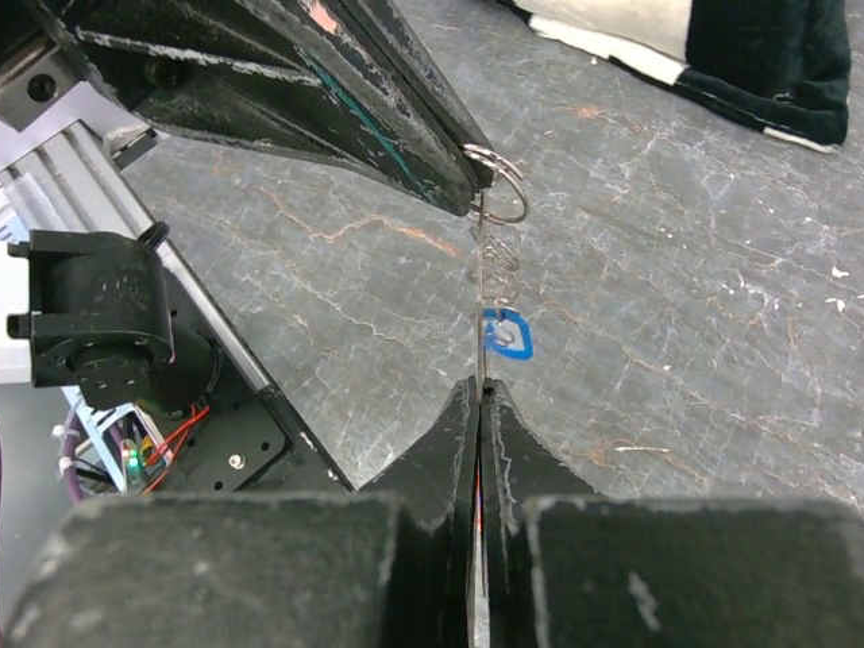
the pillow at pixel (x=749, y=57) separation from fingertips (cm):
41.7
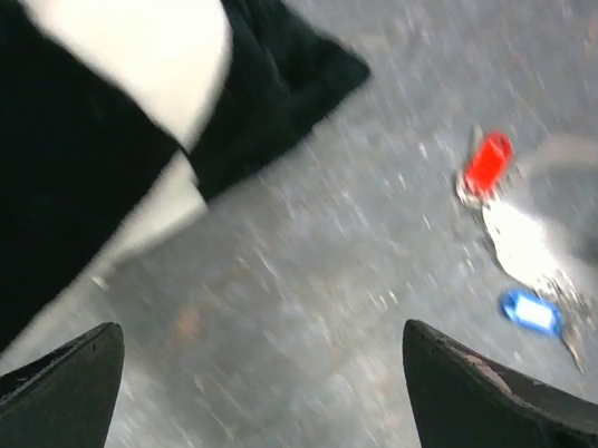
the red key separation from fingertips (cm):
25.4
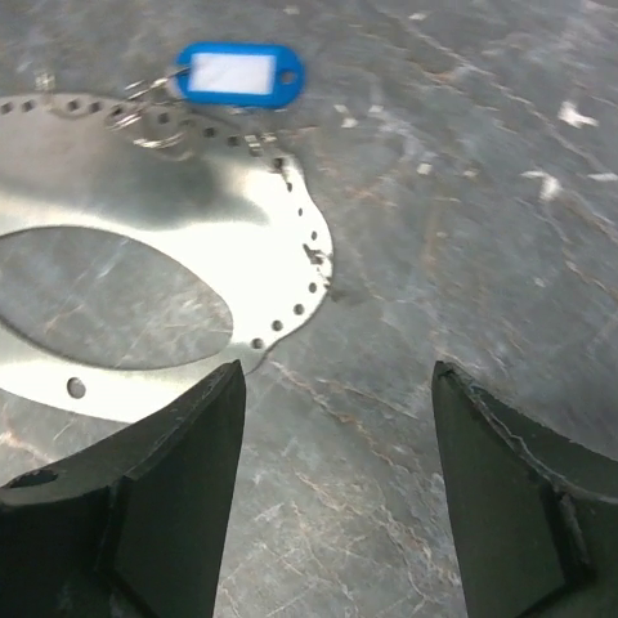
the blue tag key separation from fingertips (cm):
11.8
